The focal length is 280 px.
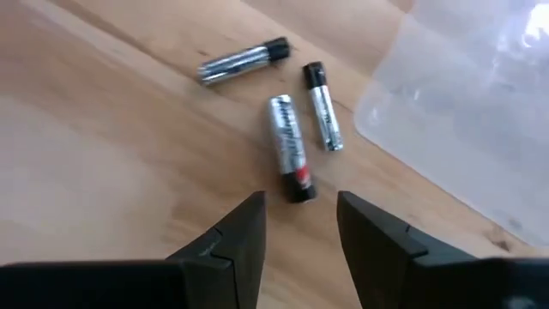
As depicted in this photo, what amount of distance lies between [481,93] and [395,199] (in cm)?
8.2

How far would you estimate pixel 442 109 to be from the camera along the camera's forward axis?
0.155 m

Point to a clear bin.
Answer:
(464, 102)

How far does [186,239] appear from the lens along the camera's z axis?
0.130 m

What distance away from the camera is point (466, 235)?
15.5 centimetres

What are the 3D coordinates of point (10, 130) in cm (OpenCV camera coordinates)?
(-11.7, -1.1, 12.0)

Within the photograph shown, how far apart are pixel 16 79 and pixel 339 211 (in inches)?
5.87

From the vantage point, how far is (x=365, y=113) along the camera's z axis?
0.147 metres

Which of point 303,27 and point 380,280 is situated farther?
point 303,27

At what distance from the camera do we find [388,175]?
14.9 centimetres

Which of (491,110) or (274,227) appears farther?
(491,110)

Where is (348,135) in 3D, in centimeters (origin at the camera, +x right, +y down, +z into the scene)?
(3.6, -1.1, 14.6)

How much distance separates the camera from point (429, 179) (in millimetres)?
152

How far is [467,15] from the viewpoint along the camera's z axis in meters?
0.160

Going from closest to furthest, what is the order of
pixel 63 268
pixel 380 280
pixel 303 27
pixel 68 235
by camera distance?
pixel 63 268
pixel 380 280
pixel 68 235
pixel 303 27

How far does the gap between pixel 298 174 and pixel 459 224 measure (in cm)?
10.0

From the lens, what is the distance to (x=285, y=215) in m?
0.138

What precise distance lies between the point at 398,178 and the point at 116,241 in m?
0.143
